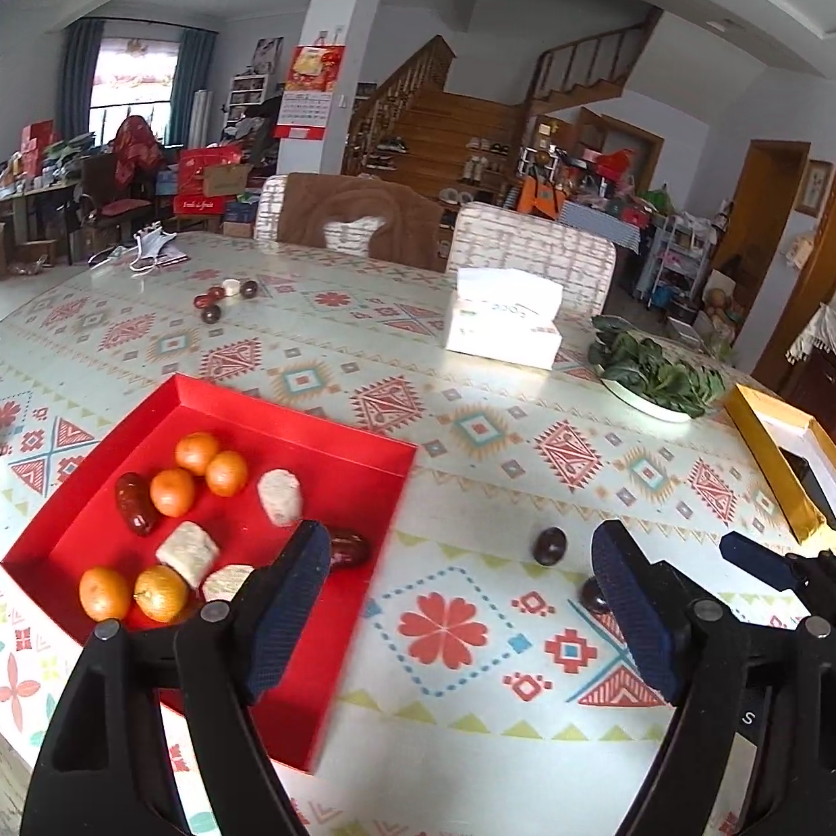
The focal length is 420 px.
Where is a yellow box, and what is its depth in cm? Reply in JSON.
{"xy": [746, 405], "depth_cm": 53.3}
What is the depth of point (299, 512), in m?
0.265
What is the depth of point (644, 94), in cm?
338.3
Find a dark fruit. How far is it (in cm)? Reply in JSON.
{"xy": [551, 544], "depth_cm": 28.1}
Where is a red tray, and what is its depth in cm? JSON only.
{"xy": [349, 471], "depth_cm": 31.9}
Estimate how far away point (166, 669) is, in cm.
5.5
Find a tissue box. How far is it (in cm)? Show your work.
Pixel: (495, 331)
Edges: (445, 319), (558, 347)
Apparent size = sqrt((558 - 445)^2 + (347 - 319)^2) = 116 px
Real size ≈ 14.7 cm
Depth = focal length * real size / apparent size = 420 * 14.7 / 116 = 53.2 cm
